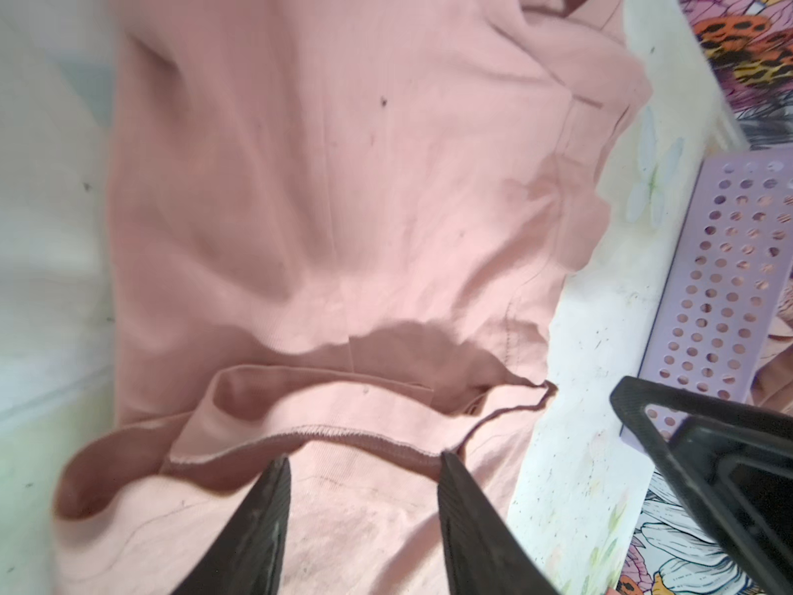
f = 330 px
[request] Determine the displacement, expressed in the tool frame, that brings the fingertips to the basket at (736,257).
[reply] right 36.3 cm, down 3.3 cm, forward 23.5 cm
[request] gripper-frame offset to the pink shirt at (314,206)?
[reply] left 1.5 cm, up 6.1 cm, forward 4.6 cm
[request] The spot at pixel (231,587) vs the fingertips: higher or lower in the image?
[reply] lower
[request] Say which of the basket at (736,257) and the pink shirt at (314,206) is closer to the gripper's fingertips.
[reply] the pink shirt
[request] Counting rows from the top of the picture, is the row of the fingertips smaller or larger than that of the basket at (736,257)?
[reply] larger
